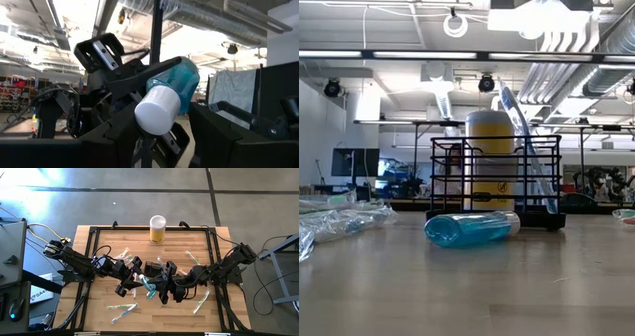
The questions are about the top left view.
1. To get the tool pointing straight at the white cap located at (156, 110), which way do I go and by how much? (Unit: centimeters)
Left by 0.6 cm / up by 1.2 cm
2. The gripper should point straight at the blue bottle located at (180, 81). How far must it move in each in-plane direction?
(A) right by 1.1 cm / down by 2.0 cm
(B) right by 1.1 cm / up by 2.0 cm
B
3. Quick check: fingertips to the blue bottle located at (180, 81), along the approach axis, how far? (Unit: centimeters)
0.8 cm
